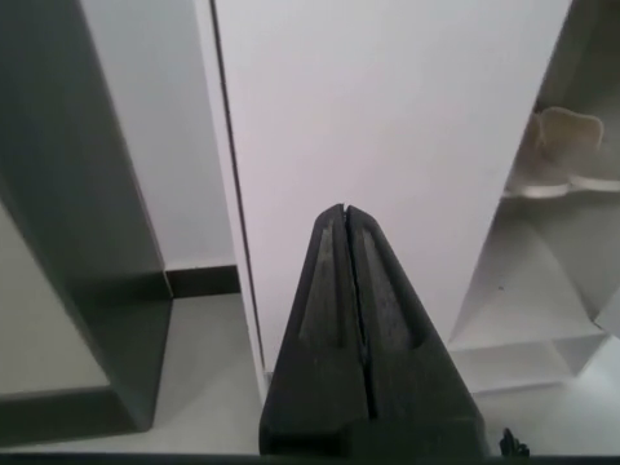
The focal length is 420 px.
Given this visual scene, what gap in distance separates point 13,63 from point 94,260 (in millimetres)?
218

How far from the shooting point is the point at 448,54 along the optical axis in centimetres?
30.2

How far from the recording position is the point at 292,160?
33.7cm

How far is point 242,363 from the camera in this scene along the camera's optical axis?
0.710m

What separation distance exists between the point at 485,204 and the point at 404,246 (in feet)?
0.278

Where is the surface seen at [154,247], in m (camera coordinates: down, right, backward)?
(0.026, -0.266, -0.721)

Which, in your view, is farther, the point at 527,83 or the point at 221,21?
the point at 527,83

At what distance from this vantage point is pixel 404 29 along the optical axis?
0.936ft

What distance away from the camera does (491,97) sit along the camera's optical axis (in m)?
0.330

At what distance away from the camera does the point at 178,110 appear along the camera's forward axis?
1.948 feet

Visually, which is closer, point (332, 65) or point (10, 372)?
point (332, 65)

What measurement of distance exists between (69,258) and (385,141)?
33.0 cm

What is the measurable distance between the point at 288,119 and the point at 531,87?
19.0cm

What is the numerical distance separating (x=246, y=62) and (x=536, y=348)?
2.109ft

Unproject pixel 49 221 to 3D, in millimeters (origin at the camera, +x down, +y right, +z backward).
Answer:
(-10, -244, -395)

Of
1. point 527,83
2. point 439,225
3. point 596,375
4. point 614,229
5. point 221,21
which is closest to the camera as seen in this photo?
point 221,21

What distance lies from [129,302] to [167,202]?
0.594 ft

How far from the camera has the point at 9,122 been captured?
34.7 cm

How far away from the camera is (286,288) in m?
0.435

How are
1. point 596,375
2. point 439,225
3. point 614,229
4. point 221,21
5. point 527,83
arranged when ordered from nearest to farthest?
point 221,21
point 527,83
point 439,225
point 614,229
point 596,375

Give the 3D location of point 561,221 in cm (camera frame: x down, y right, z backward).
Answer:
(-1.7, 39.2, -66.0)

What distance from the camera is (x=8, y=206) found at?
338 mm
